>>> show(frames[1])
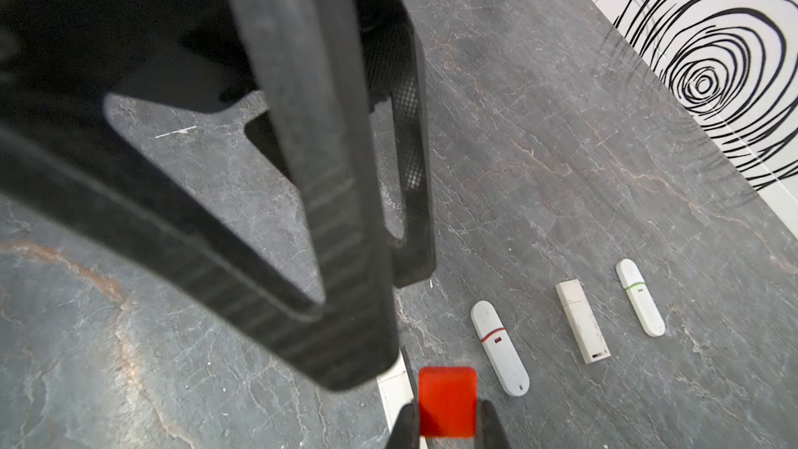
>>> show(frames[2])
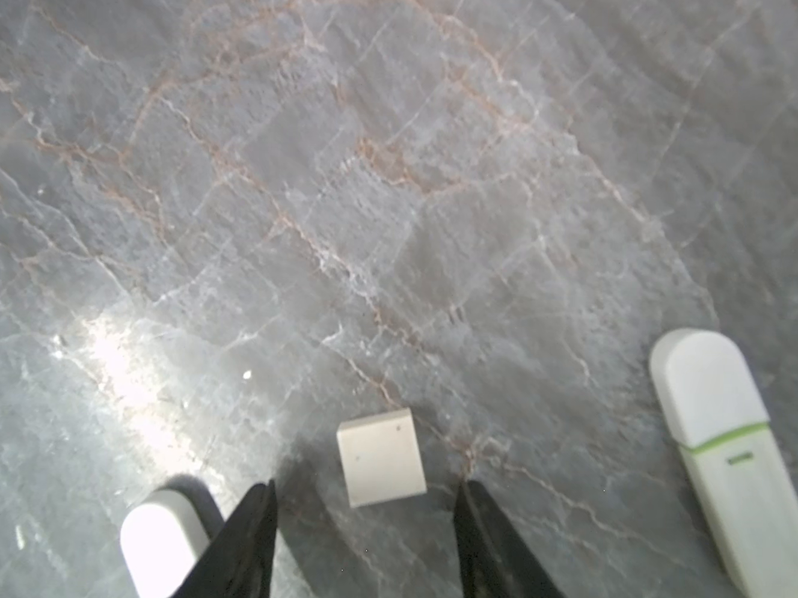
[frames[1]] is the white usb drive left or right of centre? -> right
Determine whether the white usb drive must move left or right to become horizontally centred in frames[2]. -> left
